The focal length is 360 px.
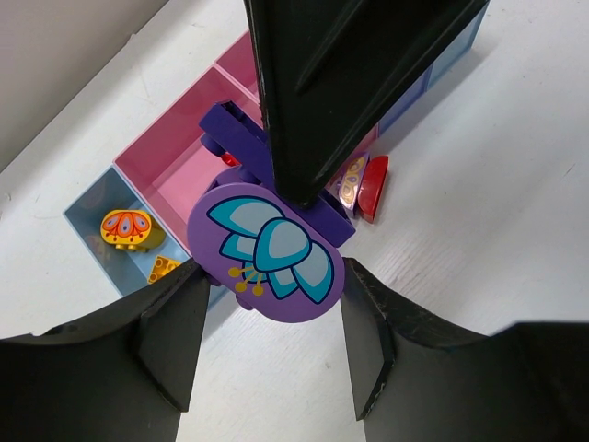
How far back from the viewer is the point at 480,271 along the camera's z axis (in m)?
0.34

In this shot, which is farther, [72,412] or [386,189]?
[386,189]

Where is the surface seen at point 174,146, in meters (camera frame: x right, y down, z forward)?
(-0.133, -0.091, 0.423)

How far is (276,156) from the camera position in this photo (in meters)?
0.11

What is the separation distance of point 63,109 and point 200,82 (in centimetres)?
25.8

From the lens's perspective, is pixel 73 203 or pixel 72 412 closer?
pixel 72 412

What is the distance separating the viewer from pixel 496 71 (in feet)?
1.28

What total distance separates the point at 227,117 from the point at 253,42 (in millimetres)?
23

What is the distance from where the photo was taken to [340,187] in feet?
1.18

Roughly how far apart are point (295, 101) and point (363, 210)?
0.845 feet

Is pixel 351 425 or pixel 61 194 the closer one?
pixel 351 425

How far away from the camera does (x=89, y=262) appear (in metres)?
0.44

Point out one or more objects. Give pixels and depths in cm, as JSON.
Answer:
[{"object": "purple lego", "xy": [267, 253], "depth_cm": 12.8}]

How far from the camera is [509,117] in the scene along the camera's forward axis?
14.72 inches

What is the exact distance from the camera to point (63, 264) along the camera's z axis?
443mm

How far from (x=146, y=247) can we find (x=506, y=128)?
407 mm

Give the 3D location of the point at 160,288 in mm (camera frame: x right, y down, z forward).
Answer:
(-37, 19, 105)

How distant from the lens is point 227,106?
123 millimetres
